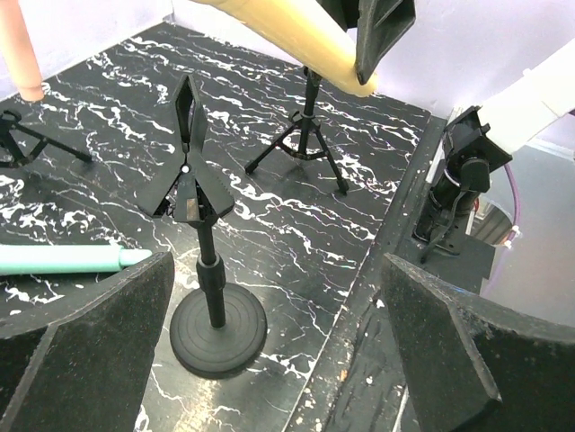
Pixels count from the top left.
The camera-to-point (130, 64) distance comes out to 754 mm.
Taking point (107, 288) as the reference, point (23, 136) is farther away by 485 mm.
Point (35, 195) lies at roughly 508 mm from the camera.
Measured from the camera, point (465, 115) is 472 mm away.
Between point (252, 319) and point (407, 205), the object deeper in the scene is point (407, 205).
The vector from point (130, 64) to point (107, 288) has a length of 791 mm.
